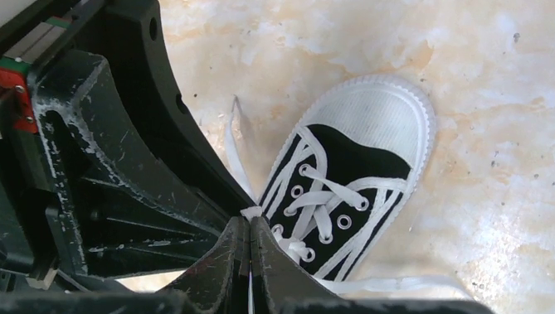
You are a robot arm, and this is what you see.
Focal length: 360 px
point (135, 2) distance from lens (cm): 12
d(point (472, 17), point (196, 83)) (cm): 22
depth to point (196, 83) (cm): 33
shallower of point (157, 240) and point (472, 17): point (157, 240)
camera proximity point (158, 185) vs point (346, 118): point (158, 185)
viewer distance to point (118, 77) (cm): 12
